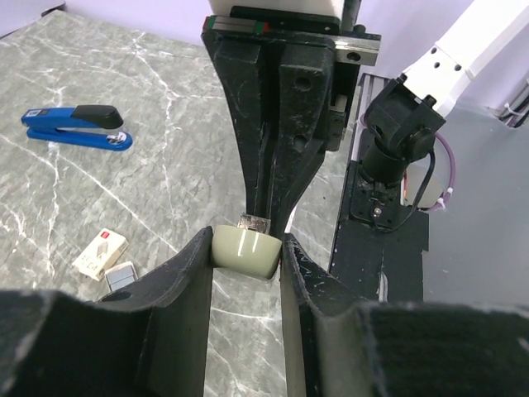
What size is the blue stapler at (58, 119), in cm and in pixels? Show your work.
True size: about 13.8 cm
Edges: (23, 115), (118, 128)
Apparent size = sqrt((118 - 23)^2 + (128 - 115)^2) = 96 px
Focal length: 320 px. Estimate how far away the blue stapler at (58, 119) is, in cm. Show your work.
Distance from the camera = focal length * true size / apparent size = 320 * 13.8 / 96 = 46.0 cm
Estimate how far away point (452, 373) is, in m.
0.029
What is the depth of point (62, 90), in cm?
55.6
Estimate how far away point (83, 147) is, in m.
0.482
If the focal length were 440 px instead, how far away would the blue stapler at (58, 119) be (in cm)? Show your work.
Distance from the camera = focal length * true size / apparent size = 440 * 13.8 / 96 = 63.2 cm
